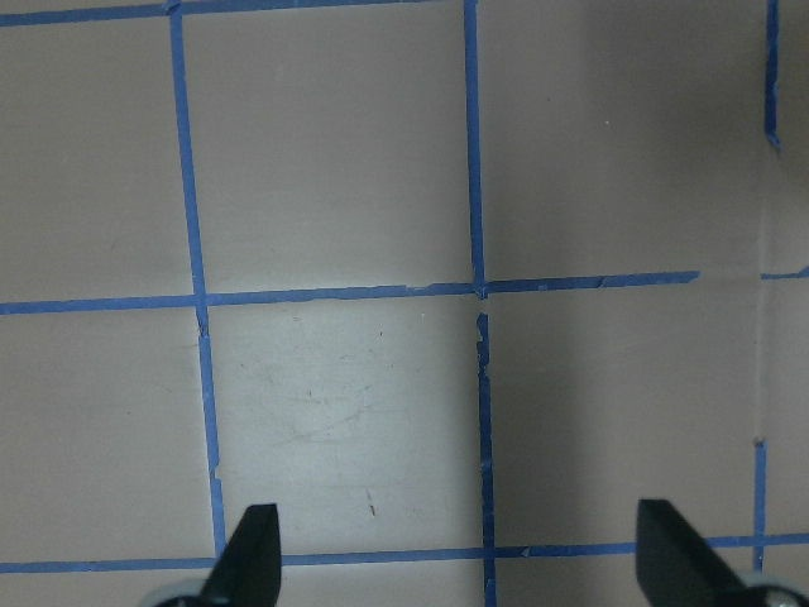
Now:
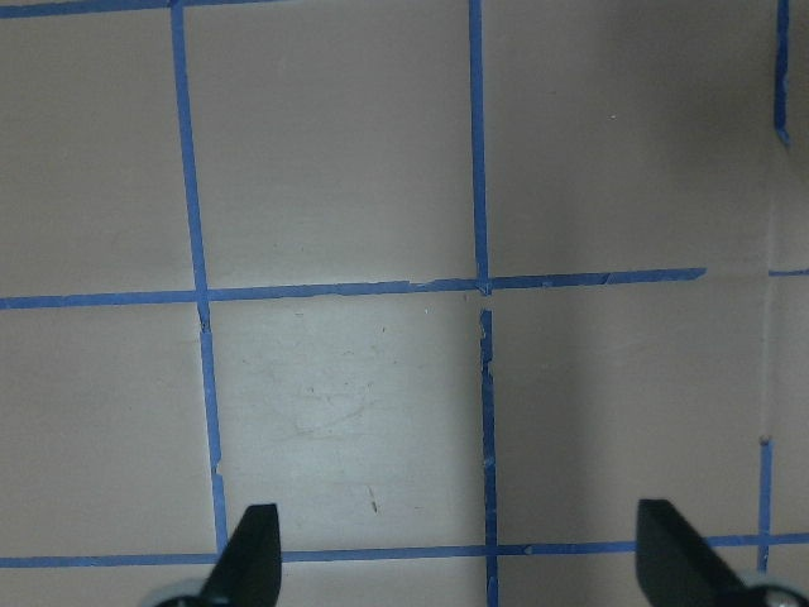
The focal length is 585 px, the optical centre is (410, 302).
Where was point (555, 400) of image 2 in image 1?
[551, 402]
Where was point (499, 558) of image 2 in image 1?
[497, 560]
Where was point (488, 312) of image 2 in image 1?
[485, 316]
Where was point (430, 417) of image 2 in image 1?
[427, 420]
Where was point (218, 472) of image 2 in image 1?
[216, 476]
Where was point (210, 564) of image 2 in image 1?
[209, 567]
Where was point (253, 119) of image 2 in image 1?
[251, 125]
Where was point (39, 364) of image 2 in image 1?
[38, 369]
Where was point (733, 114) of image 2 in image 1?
[725, 119]
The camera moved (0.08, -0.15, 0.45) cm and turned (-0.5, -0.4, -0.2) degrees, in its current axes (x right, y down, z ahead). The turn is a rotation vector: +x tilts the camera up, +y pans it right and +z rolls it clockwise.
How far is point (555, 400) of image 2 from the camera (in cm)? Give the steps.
In image 1: (551, 402)
Lens distortion: small
Corrected for the turn = (551, 402) rotated by (0.5, 0.4, 0.2) degrees = (555, 397)
Disparity in y = 397 - 400 = -3 px, too small to triangulate
Estimated depth ≈ 50.5 cm
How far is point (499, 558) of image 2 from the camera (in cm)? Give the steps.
In image 1: (497, 560)
Lens distortion: small
Corrected for the turn = (497, 560) rotated by (0.5, 0.4, 0.2) degrees = (500, 555)
Disparity in y = 555 - 558 = -3 px, too small to triangulate
Estimated depth ≈ 52.4 cm
